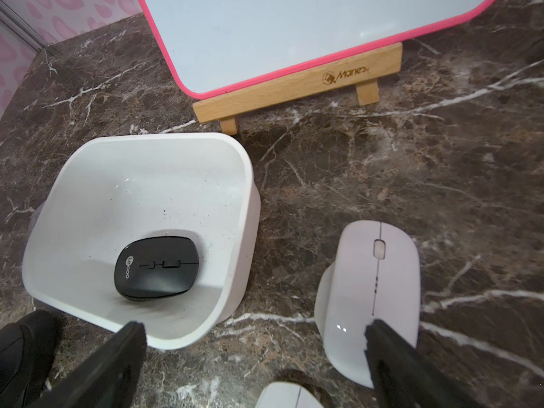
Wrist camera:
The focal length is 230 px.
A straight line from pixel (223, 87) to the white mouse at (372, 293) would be 22.0 centimeters long.
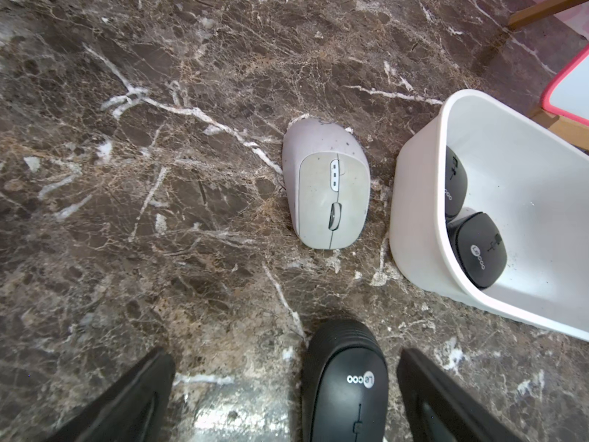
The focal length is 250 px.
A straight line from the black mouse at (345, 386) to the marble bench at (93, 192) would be 20.0 centimeters long.
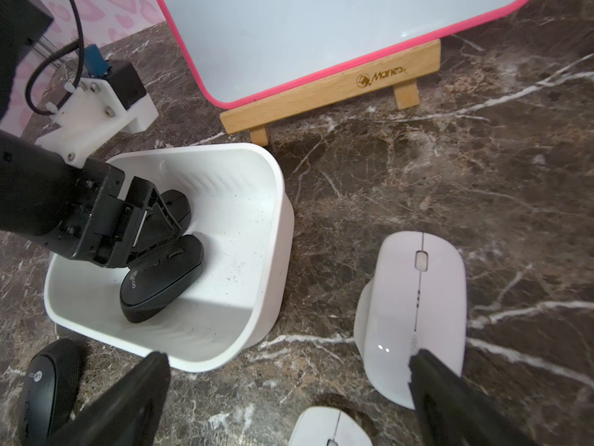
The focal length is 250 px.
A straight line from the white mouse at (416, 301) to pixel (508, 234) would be 8.9 centimeters long.
